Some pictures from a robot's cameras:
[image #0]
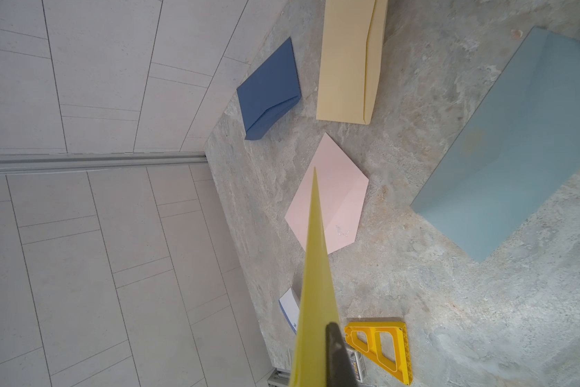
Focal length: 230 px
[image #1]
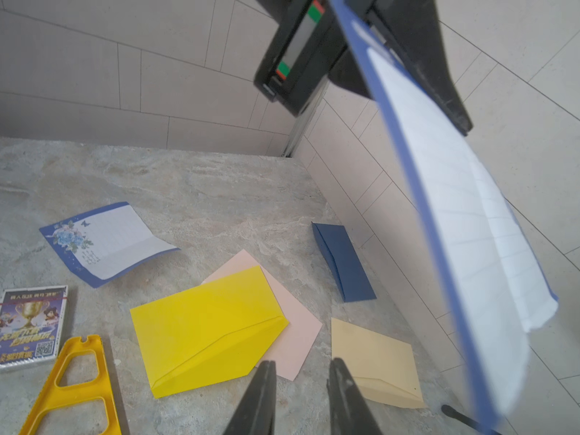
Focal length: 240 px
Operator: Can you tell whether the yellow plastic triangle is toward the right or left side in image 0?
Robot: right
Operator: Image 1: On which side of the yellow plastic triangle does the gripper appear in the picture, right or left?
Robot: right
